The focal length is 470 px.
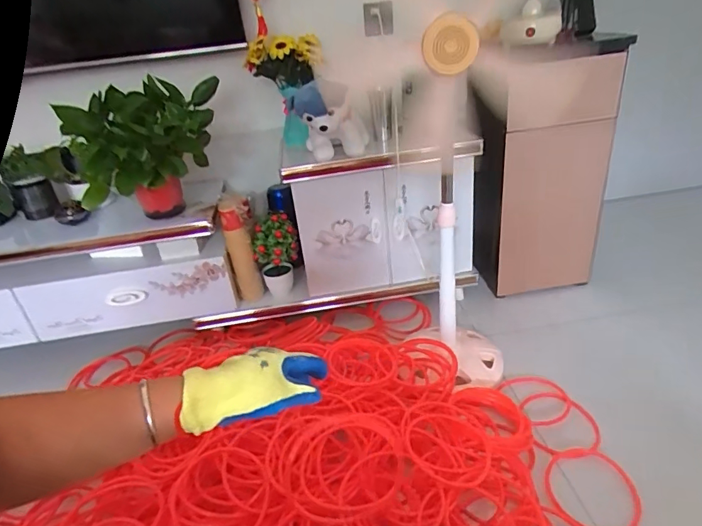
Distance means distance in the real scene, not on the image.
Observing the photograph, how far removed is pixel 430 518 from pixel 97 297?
41.29 inches

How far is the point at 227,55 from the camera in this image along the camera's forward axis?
4.158 feet

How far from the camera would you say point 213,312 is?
1.354 metres

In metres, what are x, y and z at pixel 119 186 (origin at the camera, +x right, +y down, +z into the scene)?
(-0.551, -0.182, 1.116)

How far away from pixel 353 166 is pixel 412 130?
0.182 metres

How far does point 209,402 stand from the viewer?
442 mm

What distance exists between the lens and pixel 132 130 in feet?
3.554

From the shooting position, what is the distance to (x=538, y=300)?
4.765 feet

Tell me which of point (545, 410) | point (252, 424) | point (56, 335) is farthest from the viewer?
point (56, 335)

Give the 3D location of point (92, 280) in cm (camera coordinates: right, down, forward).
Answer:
(-71.8, 4.8, 130.2)

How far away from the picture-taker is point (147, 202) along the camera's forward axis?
4.048 ft

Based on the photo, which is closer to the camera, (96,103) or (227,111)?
(96,103)

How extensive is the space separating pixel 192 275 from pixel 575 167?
113.6cm

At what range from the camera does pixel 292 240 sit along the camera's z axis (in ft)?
4.297

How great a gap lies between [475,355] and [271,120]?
2.752 feet

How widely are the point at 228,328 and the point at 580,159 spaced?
1.124 meters

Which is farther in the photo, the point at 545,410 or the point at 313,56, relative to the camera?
the point at 313,56

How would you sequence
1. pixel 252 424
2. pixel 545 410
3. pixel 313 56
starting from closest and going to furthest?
pixel 252 424, pixel 545 410, pixel 313 56

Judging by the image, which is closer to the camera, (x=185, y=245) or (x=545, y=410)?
(x=545, y=410)

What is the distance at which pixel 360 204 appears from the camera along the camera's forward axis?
1.268m

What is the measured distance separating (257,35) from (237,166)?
0.389 metres

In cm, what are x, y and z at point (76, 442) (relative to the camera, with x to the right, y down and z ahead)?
(-24.3, 15.9, 41.5)

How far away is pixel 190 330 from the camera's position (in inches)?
54.82
